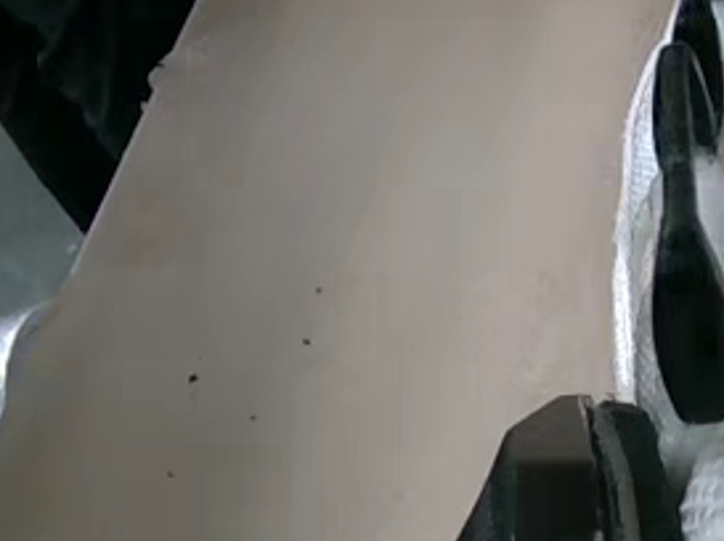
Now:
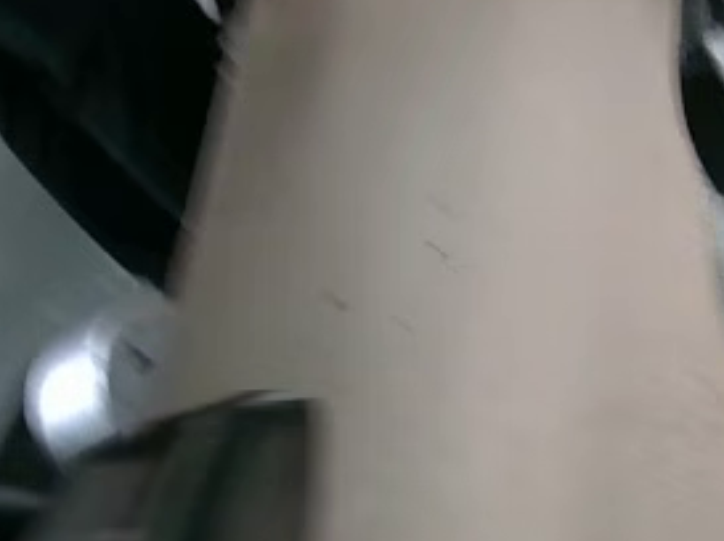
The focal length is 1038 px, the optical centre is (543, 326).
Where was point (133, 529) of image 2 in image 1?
on the gripper
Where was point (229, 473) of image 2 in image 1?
on the gripper
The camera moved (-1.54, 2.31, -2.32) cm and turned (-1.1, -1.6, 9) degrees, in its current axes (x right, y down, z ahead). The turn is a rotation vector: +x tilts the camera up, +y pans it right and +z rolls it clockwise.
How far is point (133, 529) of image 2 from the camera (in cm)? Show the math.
Same point in image 1: it moves with the camera, so can't triangulate
Estimated depth ≈ 6.7 cm
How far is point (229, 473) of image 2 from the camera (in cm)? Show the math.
Same point in image 1: it moves with the camera, so can't triangulate
Estimated depth ≈ 7.6 cm
